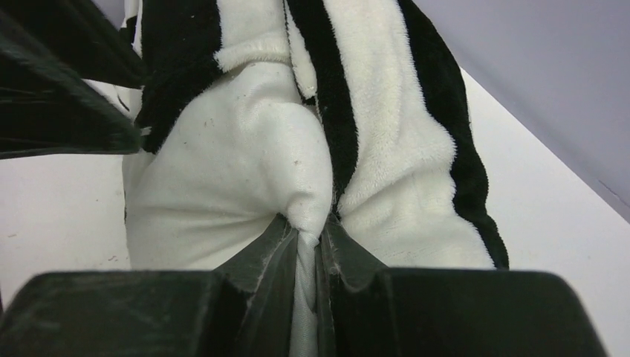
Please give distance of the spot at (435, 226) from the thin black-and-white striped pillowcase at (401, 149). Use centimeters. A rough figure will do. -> 4 cm
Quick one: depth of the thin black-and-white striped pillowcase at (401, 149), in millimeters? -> 134 mm
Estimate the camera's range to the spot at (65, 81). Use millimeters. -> 104 mm
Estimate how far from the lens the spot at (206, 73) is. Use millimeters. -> 136 mm
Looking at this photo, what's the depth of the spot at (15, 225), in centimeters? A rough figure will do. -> 37 cm
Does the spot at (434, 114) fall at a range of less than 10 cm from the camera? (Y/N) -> N
